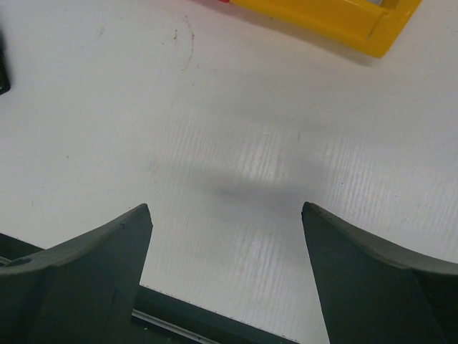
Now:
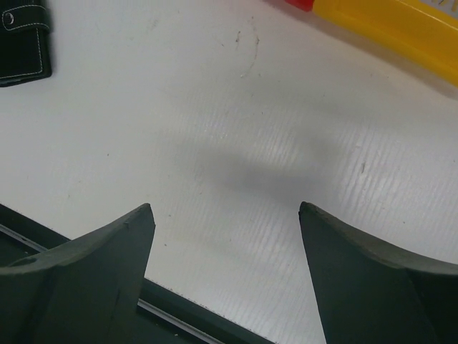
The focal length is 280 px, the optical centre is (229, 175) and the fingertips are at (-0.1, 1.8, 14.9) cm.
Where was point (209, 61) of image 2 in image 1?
[152, 59]
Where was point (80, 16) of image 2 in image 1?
[31, 32]
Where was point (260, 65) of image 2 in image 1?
[197, 58]
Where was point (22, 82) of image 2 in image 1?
out of view
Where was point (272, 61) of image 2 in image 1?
[207, 52]
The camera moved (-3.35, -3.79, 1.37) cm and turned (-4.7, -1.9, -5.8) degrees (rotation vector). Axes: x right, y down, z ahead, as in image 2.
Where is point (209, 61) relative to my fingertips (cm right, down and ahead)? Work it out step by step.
Same point in image 1: (152, 59)
Lens distortion: small
Corrected for the turn = (152, 59) rotated by (4.7, 1.9, 5.8) degrees = (173, 25)
Shift in x = 173 - 209 = -36 px
Pixels from centre = 173 - 229 = -56 px
Depth = (focal length · move right - pixels from centre · move ahead) / shift = (280 · (-3.35) - (-56) · 1.37) / (-36) = (-938 - (-76.72)) / (-36) = -861.28 / (-36) = 23.9 cm
Right of the camera = (x - centre x) · depth / focal length = (209 - 229) · 23.9 / 280 = -1.7 cm
Down from the camera = (y - centre y) · depth / focal length = (61 - 175) · 23.9 / 280 = -9.7 cm
Offset = (right, down, depth) - fingertips = (-1.7, -9.7, 23.9) - (-0.1, 1.8, 14.9) = (-1.6, -11.5, 9.0) cm
Between the fingers? no
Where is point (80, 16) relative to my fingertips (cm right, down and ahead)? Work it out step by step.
Same point in image 1: (31, 32)
Lens distortion: small
Corrected for the turn = (31, 32) rotated by (4.7, 1.9, 5.8) degrees = (52, -14)
Shift in y = -14 - 16 = -30 px
Pixels from centre = -14 - 175 = -189 px
Depth = (focal length · move down - pixels from centre · move ahead) / shift = (280 · (-3.79) - (-189) · 1.37) / (-30) = (-1061.2 - (-258.93)) / (-30) = -802.27 / (-30) = 26.7 cm
Right of the camera ≈ -14.4 cm
Down from the camera ≈ -15.3 cm
Offset = (right, down, depth) - fingertips = (-14.4, -15.3, 26.7) - (-0.1, 1.8, 14.9) = (-14.3, -17.1, 11.8) cm
Between the fingers? no
